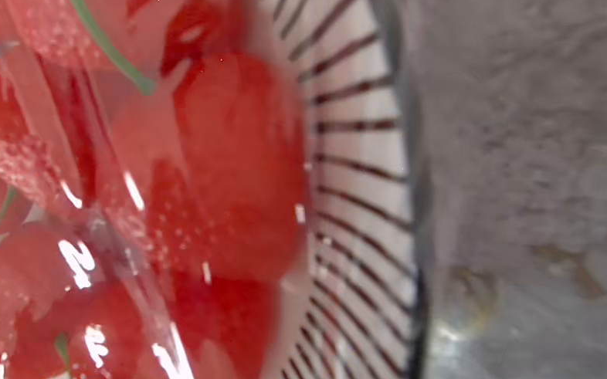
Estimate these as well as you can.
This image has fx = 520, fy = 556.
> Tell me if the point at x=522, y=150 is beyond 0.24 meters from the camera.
no
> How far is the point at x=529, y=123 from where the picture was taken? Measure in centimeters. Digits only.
10.4
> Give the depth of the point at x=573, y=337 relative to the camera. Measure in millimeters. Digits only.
110
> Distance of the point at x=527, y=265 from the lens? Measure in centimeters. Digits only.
10.9
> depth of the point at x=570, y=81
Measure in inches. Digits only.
3.9
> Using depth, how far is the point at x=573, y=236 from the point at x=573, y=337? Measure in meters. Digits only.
0.018
